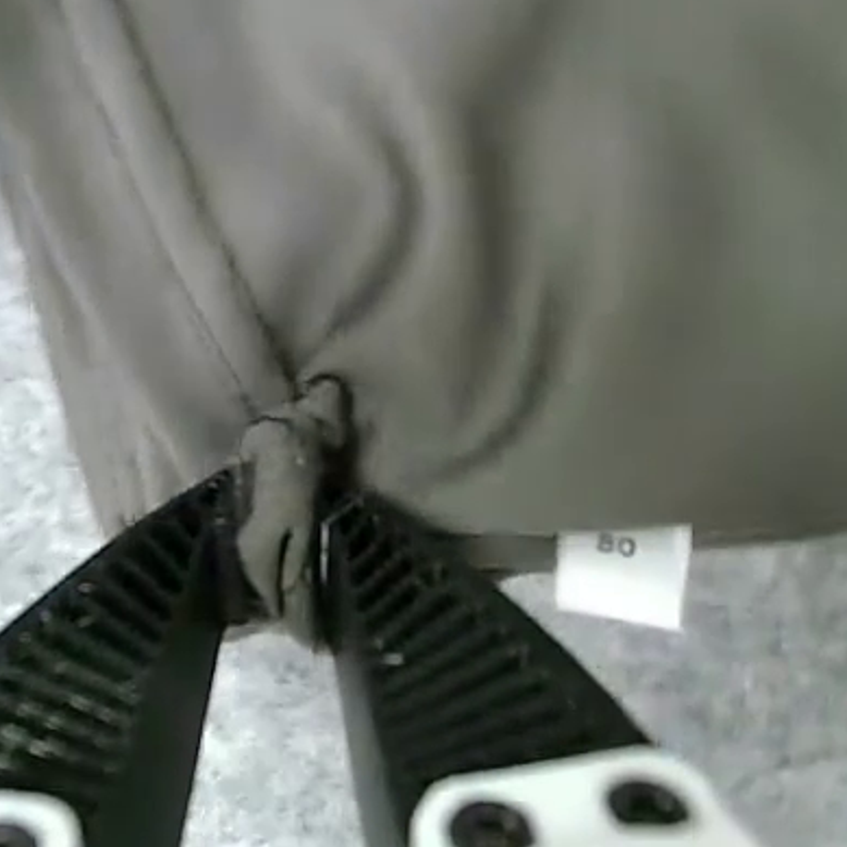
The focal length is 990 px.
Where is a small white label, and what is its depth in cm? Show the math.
Pixel: (621, 575)
Opposite edges: (558, 565), (683, 579)
Apparent span = sqrt((683 - 558)^2 + (579 - 565)^2) = 126 px
Actual span ≈ 1.8 cm
Distance = focal length * actual span / apparent span = 990 * 1.8 / 126 = 14.1 cm
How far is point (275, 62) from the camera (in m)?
0.12
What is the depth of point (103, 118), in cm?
12.2
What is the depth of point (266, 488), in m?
0.12
